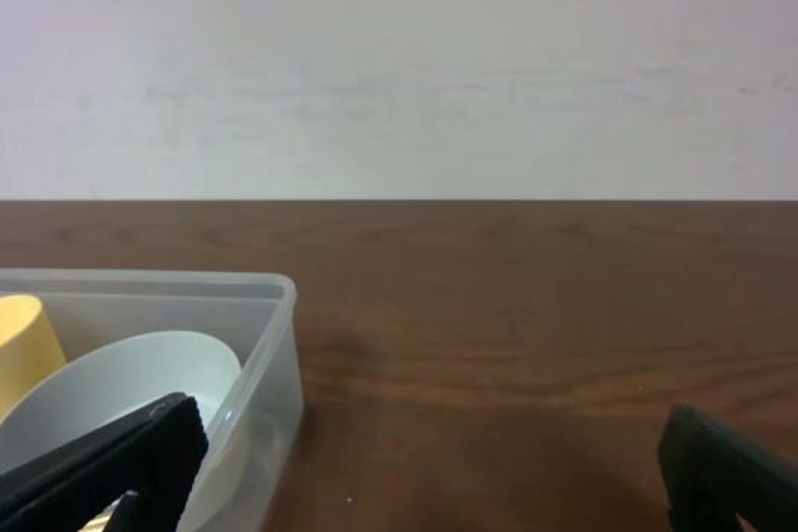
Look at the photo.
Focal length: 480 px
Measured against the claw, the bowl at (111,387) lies left.
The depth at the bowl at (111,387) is 289 millimeters.
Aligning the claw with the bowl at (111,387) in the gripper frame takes 191 millimeters left and 117 millimeters down.
